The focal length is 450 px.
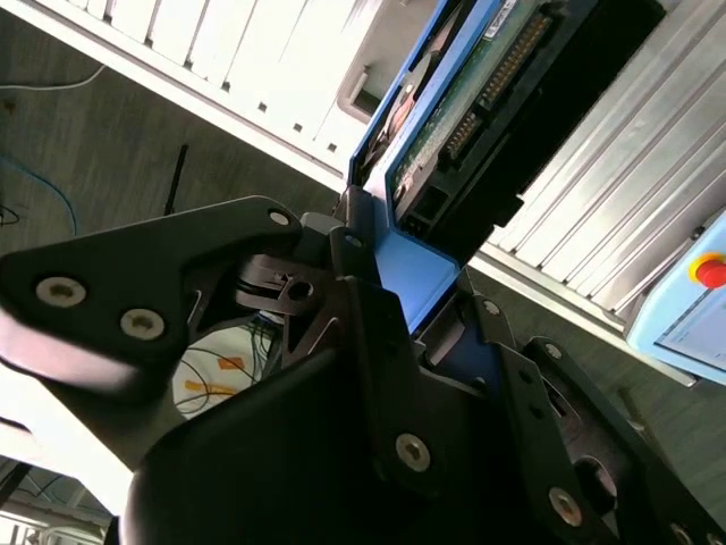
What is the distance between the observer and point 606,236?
19.82 inches

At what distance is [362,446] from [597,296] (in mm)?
557

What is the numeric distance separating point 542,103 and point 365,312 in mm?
67

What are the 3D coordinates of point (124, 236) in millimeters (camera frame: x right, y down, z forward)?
(-43, -6, 81)

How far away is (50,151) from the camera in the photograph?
1352 mm

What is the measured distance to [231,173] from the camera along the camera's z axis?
1357 mm

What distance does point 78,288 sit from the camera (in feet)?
0.223

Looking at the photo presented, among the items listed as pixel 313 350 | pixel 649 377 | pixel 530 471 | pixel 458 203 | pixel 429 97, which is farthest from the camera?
pixel 649 377

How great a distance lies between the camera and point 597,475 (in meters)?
0.100

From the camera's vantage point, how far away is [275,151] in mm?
470

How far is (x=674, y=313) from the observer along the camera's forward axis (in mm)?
502

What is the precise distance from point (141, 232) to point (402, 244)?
6.8cm

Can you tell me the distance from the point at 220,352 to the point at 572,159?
53.25 inches

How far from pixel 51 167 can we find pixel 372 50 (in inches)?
54.31

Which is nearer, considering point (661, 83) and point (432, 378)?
point (432, 378)

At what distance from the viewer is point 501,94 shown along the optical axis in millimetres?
110

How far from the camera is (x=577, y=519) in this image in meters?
0.069

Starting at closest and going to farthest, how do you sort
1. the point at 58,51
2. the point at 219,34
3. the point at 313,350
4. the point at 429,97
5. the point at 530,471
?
the point at 530,471 < the point at 313,350 < the point at 429,97 < the point at 219,34 < the point at 58,51

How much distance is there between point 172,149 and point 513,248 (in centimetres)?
114.3

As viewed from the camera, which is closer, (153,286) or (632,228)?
(153,286)

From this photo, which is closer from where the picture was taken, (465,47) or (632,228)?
(465,47)

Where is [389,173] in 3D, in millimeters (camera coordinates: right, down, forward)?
(10, -34, 160)

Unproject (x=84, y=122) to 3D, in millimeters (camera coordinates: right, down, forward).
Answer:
(-811, -433, 1300)
